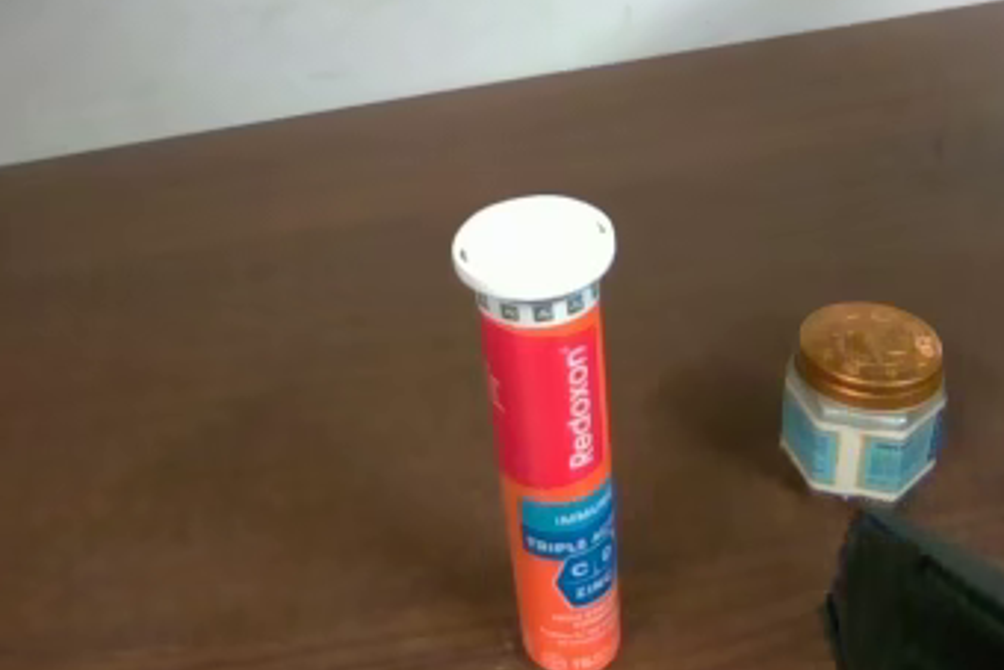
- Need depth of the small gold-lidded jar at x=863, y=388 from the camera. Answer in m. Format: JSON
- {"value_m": 0.272}
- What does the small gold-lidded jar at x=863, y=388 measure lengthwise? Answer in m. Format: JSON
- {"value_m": 0.058}
